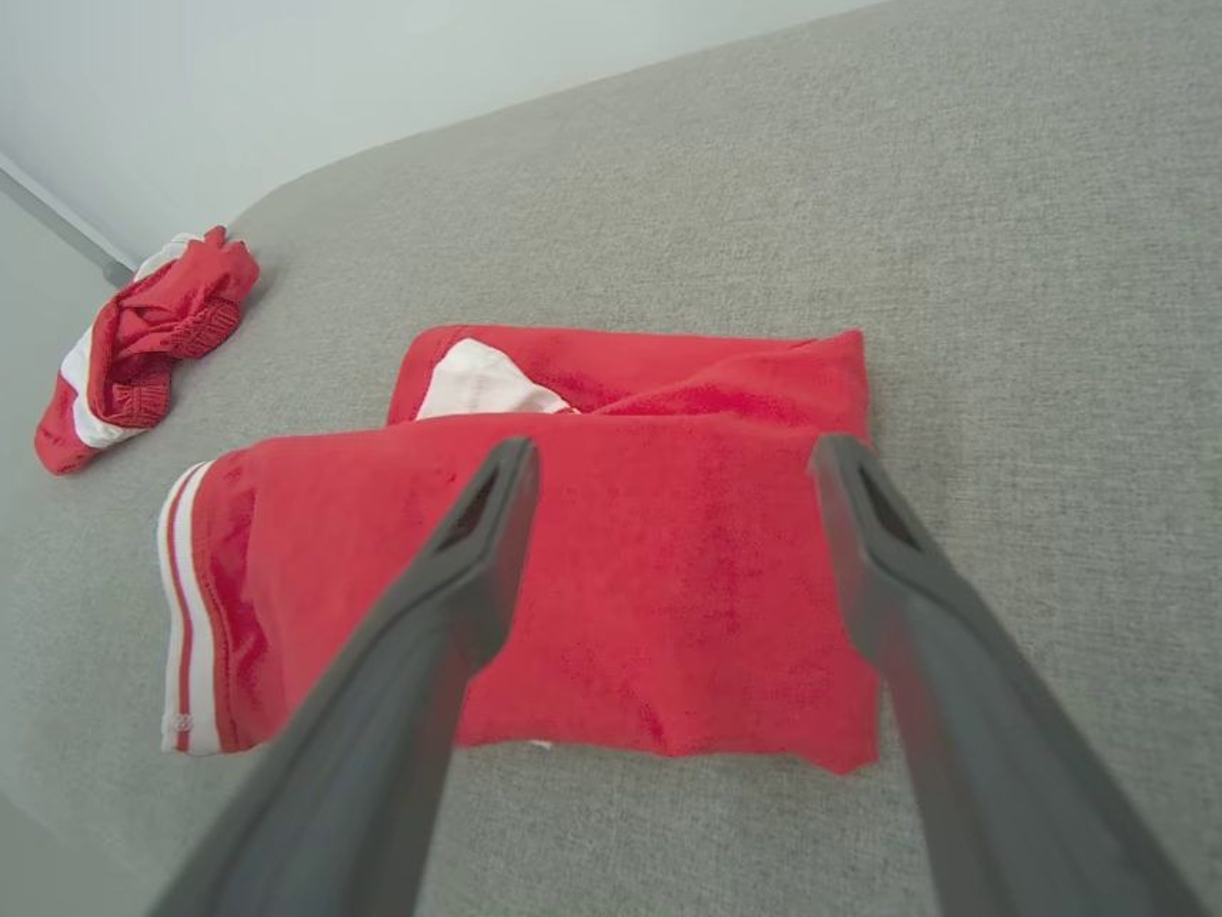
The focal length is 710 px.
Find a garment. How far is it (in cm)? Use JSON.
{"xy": [166, 322], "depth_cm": 42.5}
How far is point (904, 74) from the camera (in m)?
0.301
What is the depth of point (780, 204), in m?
0.280
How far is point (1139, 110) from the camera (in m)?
0.237
